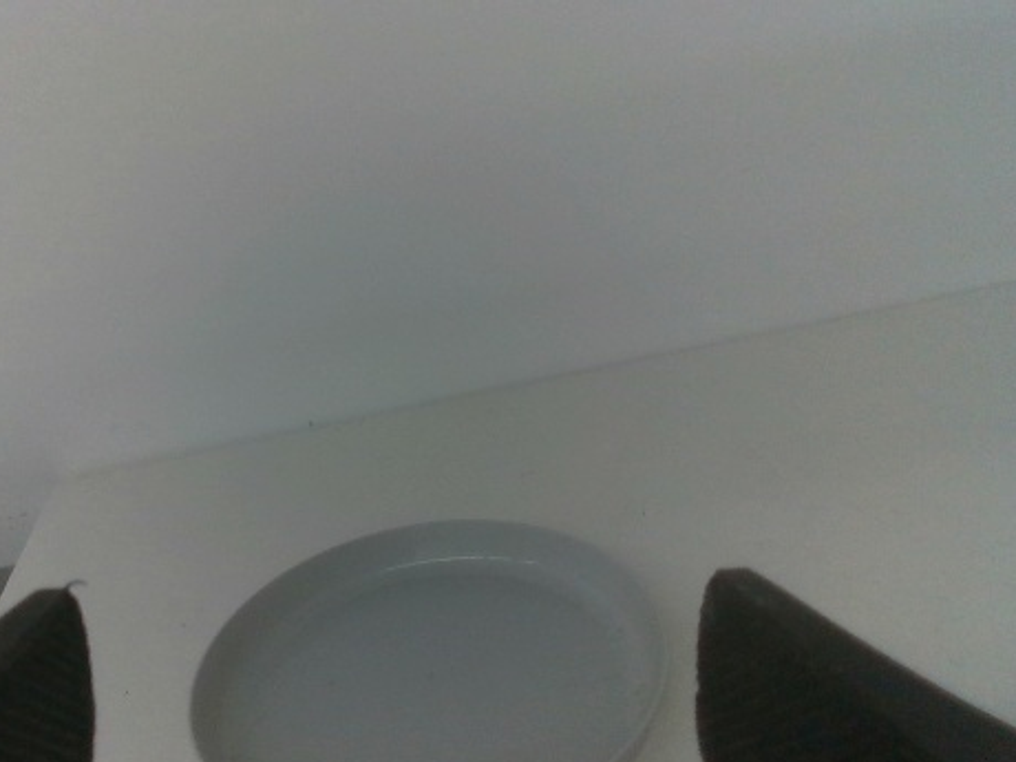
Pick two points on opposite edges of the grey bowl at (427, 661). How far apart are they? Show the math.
True size ~ 19.0 cm
Opposite edges: (204, 658), (665, 658)
Size in pixels = 665 - 204 = 461 px
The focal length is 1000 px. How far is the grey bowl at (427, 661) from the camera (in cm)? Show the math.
Distance from the camera = focal length * true size / size in pixels = 1000 * 19.0 / 461 = 41.2 cm
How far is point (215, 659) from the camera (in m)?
0.430
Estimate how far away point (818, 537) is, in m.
0.442
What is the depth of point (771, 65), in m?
0.586
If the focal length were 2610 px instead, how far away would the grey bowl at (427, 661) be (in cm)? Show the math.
Distance from the camera = focal length * true size / size in pixels = 2610 * 19.0 / 461 = 107.6 cm
